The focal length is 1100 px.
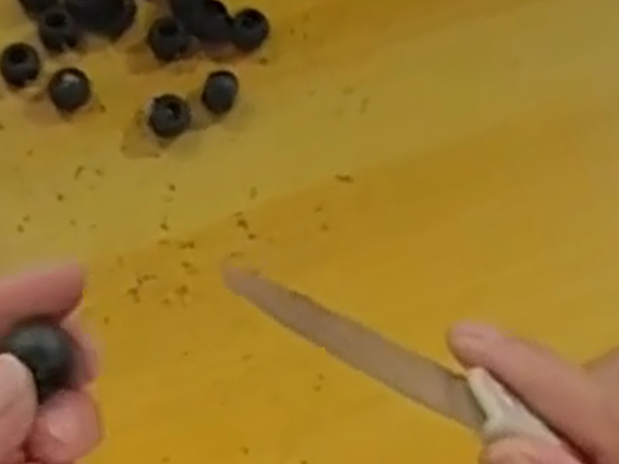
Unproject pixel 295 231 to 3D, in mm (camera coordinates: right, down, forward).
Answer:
(-5, 0, 401)

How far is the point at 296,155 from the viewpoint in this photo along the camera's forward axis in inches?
16.09

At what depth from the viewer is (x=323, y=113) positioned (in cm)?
41.4

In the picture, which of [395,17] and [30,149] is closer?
[30,149]

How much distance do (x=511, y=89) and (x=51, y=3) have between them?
0.18m

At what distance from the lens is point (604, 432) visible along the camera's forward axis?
25.6 cm

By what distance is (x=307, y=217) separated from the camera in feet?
1.32

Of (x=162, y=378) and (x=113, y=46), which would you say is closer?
(x=162, y=378)

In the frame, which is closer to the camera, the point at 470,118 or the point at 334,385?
the point at 334,385

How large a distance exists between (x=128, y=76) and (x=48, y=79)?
0.100 ft

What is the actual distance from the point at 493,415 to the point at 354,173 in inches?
6.97

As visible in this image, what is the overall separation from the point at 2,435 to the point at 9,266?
18.4 centimetres

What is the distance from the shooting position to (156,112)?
0.40m

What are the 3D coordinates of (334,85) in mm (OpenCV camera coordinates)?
(9, -55, 417)

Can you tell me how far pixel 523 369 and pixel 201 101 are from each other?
7.37 inches

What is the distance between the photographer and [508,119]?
1.422 ft

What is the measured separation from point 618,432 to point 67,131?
0.759ft

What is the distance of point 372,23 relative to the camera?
0.44m

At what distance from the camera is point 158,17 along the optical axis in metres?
0.42

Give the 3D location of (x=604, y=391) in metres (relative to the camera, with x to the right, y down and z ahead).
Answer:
(0.067, 0.036, 0.260)

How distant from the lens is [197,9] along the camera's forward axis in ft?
1.36
